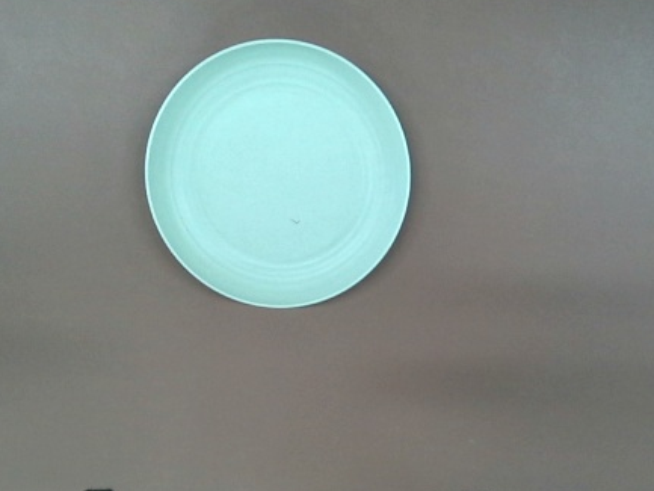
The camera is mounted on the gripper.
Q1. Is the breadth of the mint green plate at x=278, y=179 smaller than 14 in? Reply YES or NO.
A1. YES

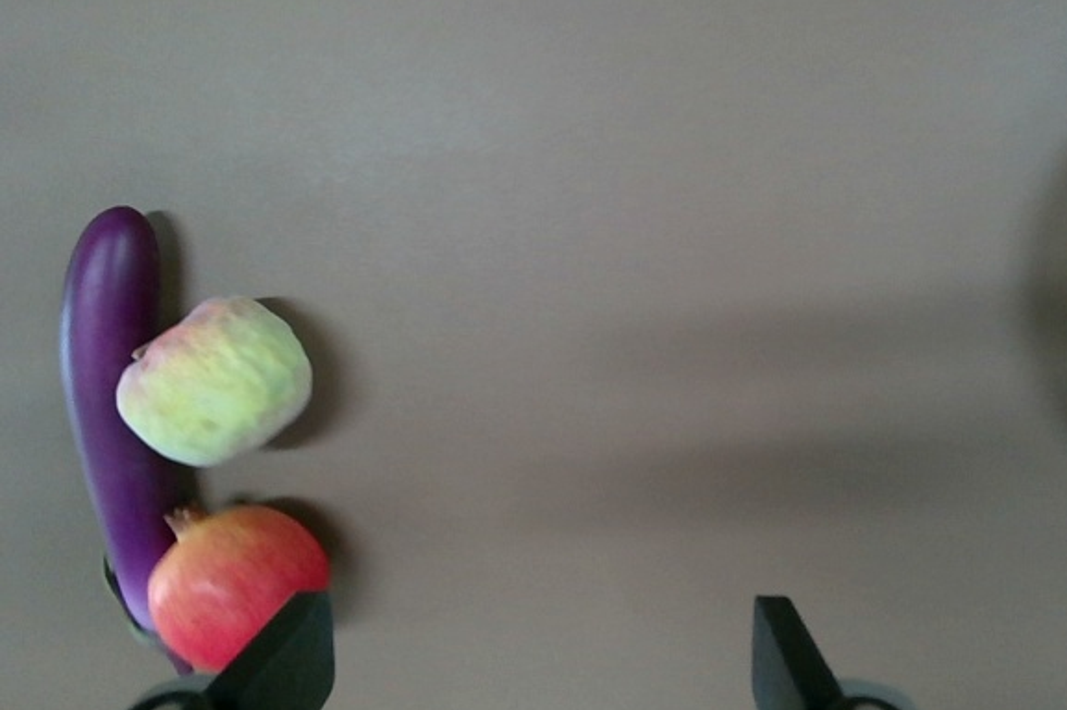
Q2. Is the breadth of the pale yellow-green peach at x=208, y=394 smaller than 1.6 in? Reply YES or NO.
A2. NO

